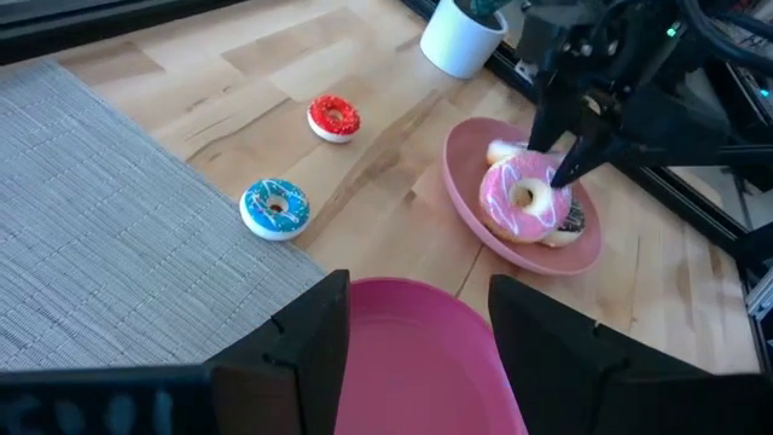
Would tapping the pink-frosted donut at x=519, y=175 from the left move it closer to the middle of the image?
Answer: no
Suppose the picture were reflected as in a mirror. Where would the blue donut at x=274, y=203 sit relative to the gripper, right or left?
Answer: right
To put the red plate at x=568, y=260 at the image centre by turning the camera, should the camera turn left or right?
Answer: right
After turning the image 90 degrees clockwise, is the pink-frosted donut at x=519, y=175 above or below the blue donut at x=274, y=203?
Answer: below
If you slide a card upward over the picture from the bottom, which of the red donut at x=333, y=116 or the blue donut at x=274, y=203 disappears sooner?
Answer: the blue donut
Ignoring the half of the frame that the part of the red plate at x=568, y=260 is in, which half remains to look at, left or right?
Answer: left
